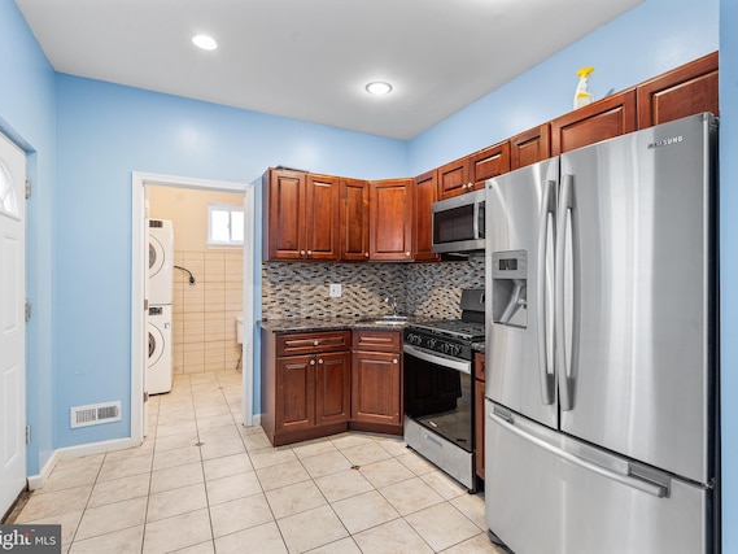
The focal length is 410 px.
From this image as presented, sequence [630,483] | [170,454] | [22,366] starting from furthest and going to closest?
[170,454]
[22,366]
[630,483]

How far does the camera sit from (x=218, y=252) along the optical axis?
561cm

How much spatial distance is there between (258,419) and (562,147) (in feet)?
10.6

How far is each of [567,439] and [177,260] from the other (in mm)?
5074

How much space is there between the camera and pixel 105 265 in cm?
322

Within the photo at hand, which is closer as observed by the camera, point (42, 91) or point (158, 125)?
point (42, 91)

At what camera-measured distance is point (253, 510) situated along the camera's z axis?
234cm

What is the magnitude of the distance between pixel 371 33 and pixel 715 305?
7.58 feet

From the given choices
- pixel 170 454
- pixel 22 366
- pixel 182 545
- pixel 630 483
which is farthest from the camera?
pixel 170 454

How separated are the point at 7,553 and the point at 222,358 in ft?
12.4

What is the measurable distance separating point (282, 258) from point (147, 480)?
5.92 feet

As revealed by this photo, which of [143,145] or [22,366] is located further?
[143,145]

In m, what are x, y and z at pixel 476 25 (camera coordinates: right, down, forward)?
(0.64, -1.50, 2.40)

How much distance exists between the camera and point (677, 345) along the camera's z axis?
1263mm

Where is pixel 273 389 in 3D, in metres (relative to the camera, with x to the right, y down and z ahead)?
(-0.74, 0.88, 3.20)

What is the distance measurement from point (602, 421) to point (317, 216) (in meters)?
2.68

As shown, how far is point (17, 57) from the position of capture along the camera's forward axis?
2.34 meters

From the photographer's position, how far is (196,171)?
350 centimetres

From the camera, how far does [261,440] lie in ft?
11.0

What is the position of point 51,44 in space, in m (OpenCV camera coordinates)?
(-2.05, -1.50, 2.72)

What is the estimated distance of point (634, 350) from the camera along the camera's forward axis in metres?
1.37

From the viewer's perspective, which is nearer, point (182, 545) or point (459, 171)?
point (182, 545)

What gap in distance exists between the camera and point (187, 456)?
3078 millimetres
